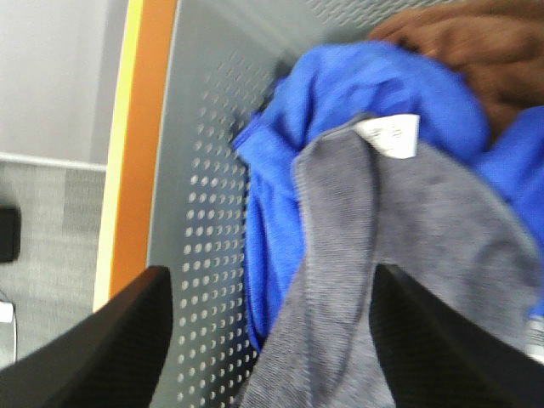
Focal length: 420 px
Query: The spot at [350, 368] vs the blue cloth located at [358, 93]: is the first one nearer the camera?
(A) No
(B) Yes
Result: (B)
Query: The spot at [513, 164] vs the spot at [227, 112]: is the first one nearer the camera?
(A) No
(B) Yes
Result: (B)
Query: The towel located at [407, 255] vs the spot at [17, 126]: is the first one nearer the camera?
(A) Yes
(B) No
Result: (A)
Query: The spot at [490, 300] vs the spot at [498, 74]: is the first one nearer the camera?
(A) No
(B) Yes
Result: (B)
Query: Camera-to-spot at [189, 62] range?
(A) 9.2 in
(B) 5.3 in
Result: (A)
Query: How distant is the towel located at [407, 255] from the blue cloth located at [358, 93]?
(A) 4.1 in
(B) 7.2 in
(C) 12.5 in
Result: (A)
